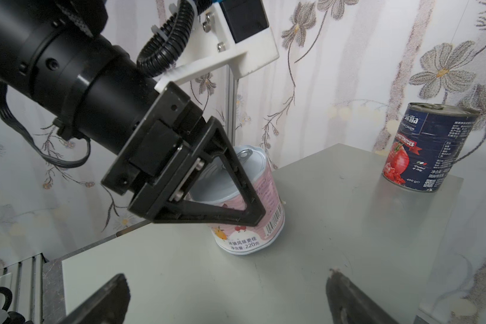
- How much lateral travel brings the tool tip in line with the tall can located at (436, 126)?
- 28 centimetres right, roughly.
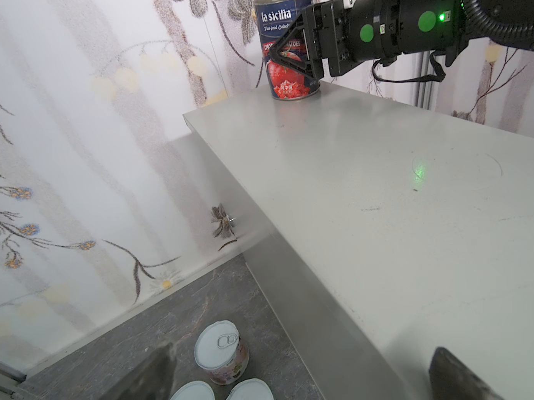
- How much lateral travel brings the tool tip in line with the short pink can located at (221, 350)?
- 13 centimetres left, roughly.
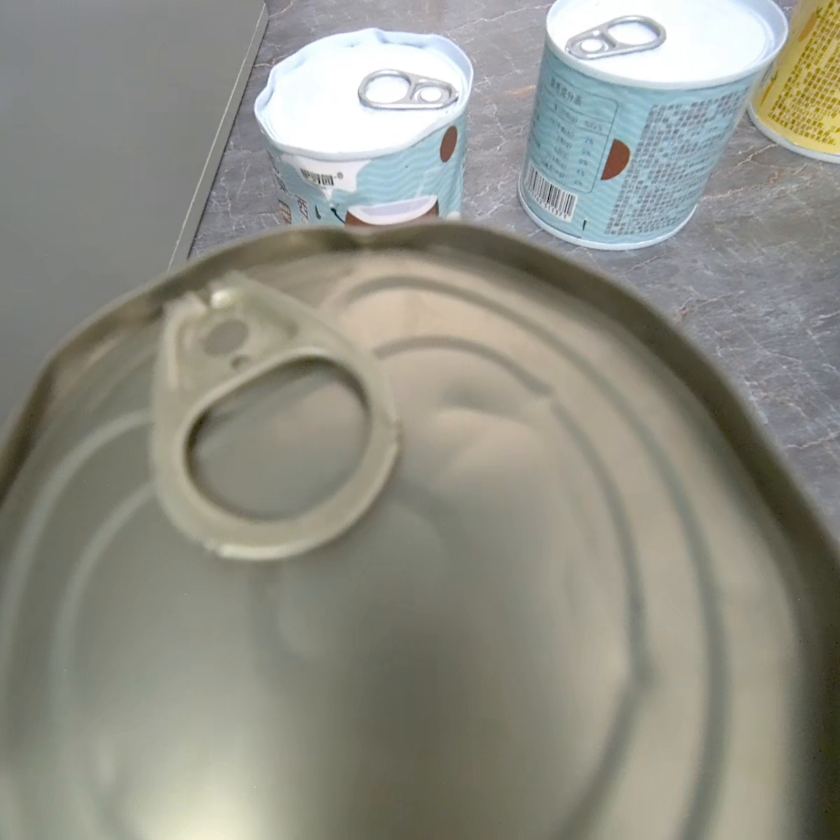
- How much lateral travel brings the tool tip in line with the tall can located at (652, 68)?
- 10 centimetres right, roughly.
